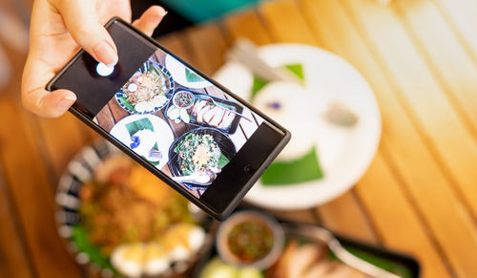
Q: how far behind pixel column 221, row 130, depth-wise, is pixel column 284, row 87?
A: That's about 13.6cm.
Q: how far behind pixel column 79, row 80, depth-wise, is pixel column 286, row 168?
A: That's about 12.7cm.
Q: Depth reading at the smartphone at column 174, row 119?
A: It's roughly 46.0cm from the lens.
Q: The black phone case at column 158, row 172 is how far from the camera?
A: Its depth is about 45.3cm.
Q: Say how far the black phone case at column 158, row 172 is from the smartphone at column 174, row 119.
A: approx 3.9cm
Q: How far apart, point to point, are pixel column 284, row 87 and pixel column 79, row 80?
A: About 20.3cm, straight-line.
